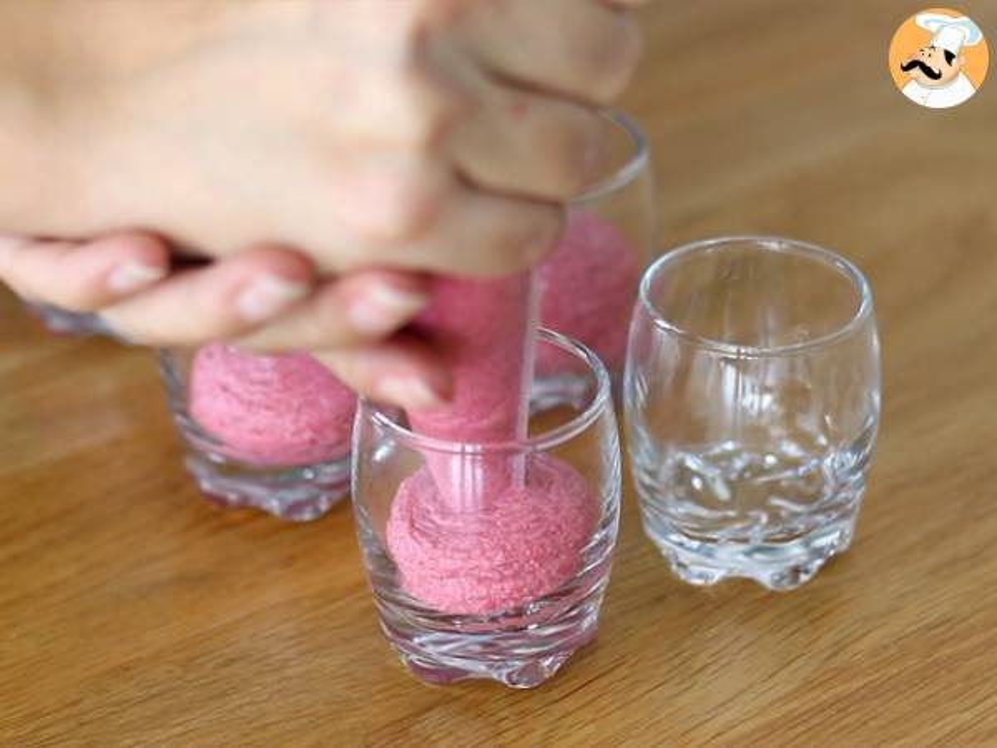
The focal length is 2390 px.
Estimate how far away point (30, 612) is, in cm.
52.6
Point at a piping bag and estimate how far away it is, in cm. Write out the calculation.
Location: (481, 383)
Edge pixels: (471, 509), (489, 280)
Apparent span = √((489 − 471)² + (509 − 280)²) = 230 px
Physical span ≈ 4.5 cm
Distance from the camera = focal length × physical span ÷ apparent span = 2390 × 4.5 ÷ 230 = 46.8 cm
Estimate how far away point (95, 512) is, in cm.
55.6
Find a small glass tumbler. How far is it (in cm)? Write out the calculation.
Location: (750, 406)
Edge pixels: (746, 575), (756, 236)
Apparent span = √((756 − 746)² + (575 − 236)²) = 339 px
Physical span ≈ 7.6 cm
Distance from the camera = focal length × physical span ÷ apparent span = 2390 × 7.6 ÷ 339 = 53.6 cm
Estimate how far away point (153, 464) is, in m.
0.574
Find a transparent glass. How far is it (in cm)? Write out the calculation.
Location: (492, 534)
Edge pixels: (416, 674), (592, 354)
Apparent span = √((592 − 416)² + (674 − 354)²) = 365 px
Physical span ≈ 7.5 cm
Distance from the camera = focal length × physical span ÷ apparent span = 2390 × 7.5 ÷ 365 = 49.1 cm
